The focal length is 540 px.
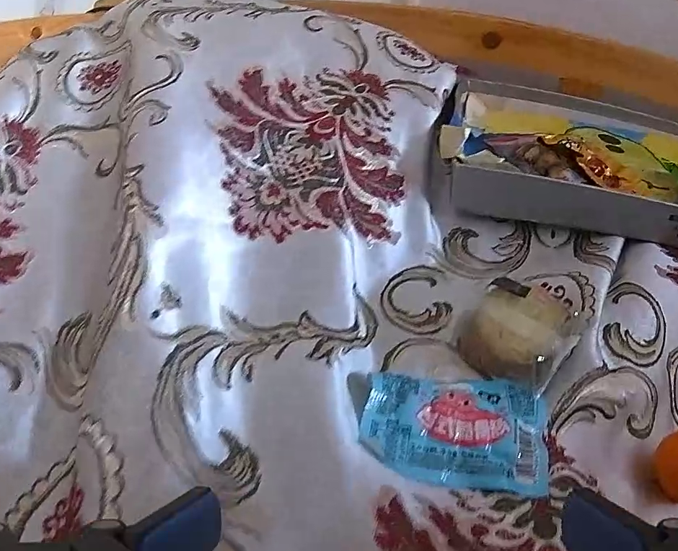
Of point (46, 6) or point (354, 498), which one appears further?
point (46, 6)

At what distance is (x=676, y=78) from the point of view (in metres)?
0.486

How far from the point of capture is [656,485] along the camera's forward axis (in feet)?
0.717

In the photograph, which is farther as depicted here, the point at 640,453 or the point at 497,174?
the point at 497,174

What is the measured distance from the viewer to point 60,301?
0.815 ft

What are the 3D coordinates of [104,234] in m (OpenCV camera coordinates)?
(-0.131, -0.026, 0.279)

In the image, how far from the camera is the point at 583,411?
246mm

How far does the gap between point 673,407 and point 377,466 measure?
0.589ft

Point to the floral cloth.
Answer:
(99, 295)

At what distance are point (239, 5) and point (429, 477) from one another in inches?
16.33

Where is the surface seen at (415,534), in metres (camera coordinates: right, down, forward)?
(0.029, 0.099, 0.188)

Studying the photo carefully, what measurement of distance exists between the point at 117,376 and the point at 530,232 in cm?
29.4

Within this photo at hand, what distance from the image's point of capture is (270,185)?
1.103ft

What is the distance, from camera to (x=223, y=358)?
0.766 ft

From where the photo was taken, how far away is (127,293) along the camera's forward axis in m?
0.217

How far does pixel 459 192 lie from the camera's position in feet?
1.181

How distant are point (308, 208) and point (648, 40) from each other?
1.683ft

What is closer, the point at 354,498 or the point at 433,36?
the point at 354,498
